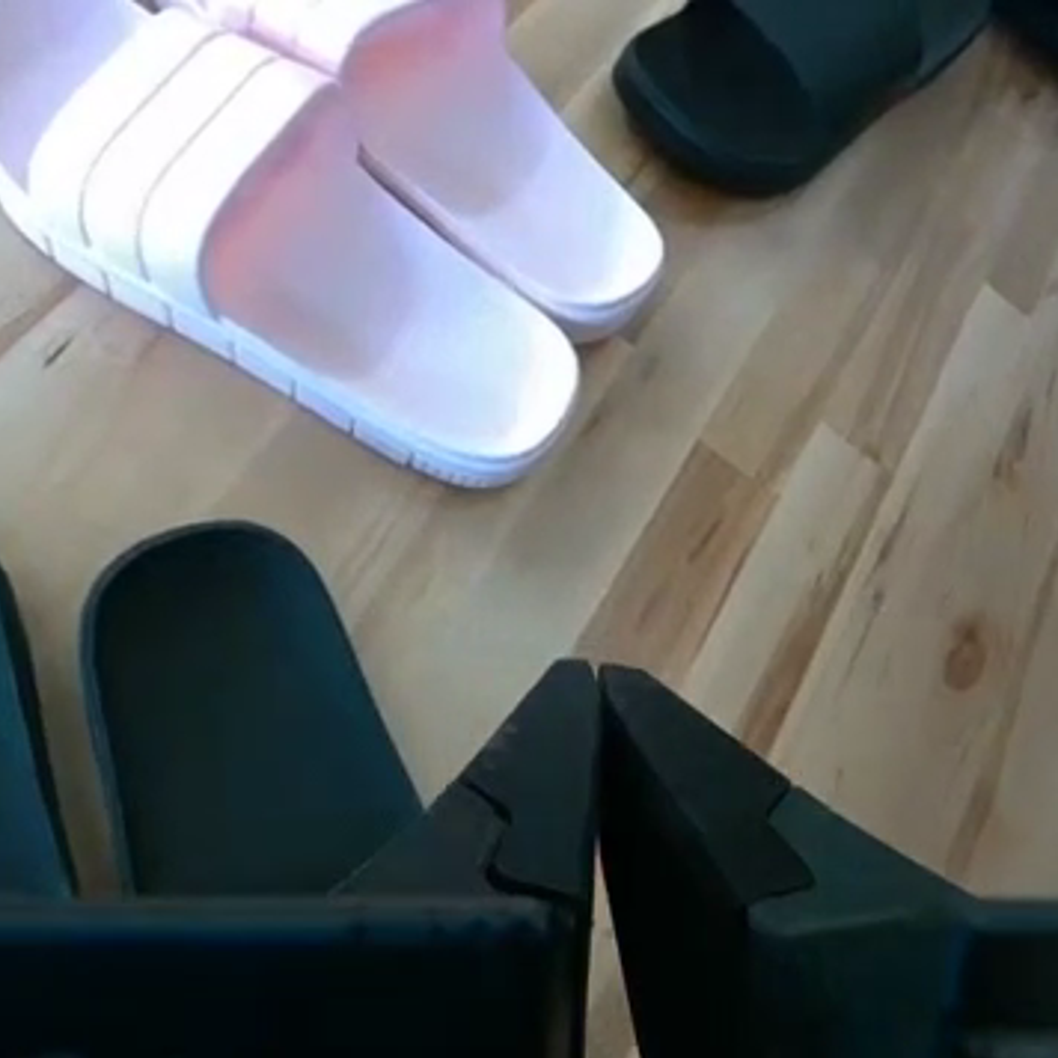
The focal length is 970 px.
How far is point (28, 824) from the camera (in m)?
0.259
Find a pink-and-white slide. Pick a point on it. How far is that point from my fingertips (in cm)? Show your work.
Where the fingertips would meet: pixel (613, 711), depth: about 11.0 cm
Pink-and-white slide: pixel (164, 138), depth: about 31.0 cm
Forward = object depth - fingertip depth = 31.0 - 11.0 = 20.0 cm
Right of the fingertips: about -12.6 cm
Down from the fingertips: about -15.0 cm
Distance = sqrt(forward^2 + right^2 + down^2) = sqrt(20.0^2 + (-12.6)^2 + (-15.0)^2) = 28.0 cm
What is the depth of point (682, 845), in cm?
7.1
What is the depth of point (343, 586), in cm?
33.7
